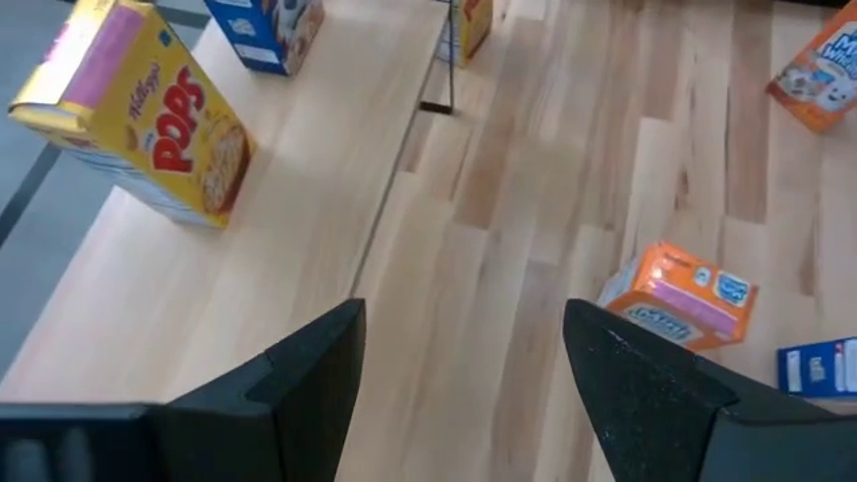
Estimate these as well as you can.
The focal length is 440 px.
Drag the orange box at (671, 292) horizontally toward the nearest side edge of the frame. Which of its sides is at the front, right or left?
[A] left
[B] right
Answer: [B] right
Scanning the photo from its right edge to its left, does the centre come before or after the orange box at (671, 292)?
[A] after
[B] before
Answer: [A] after
